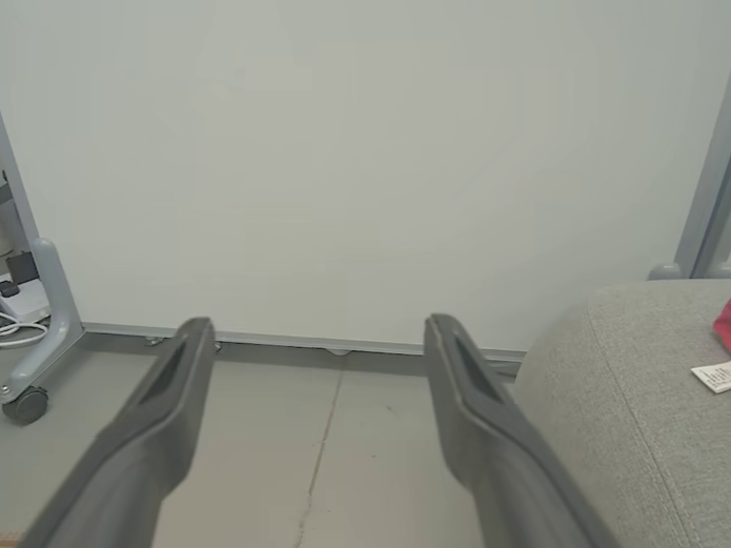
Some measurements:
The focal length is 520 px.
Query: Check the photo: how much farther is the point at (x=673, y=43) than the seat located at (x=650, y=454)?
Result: 30.9 centimeters
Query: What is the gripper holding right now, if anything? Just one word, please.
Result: Nothing
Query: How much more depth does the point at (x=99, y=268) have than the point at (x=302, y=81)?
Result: 16.4 centimeters
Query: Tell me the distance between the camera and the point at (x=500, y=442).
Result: 7.7 centimeters
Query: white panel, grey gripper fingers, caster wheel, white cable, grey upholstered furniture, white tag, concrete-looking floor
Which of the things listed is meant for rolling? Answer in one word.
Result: Wheel
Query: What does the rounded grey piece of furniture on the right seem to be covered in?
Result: It seems to be covered in a woven grey fabric.
